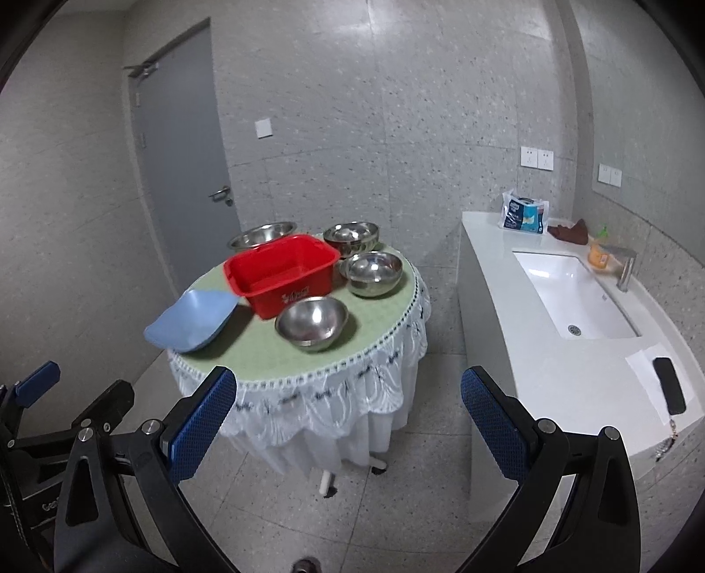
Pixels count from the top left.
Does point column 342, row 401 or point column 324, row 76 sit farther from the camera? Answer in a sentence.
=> Point column 324, row 76 lies farther out.
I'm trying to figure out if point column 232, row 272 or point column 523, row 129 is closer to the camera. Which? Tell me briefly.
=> point column 232, row 272
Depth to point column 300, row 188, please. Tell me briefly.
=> Approximately 1246 millimetres.
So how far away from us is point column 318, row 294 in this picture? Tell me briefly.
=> 515 millimetres from the camera.
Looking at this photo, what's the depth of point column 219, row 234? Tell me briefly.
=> 1543 millimetres, roughly.
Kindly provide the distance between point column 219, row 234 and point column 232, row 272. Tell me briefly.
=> Straight line: 1181 millimetres.
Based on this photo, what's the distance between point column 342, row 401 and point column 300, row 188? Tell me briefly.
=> Just about 1105 millimetres.
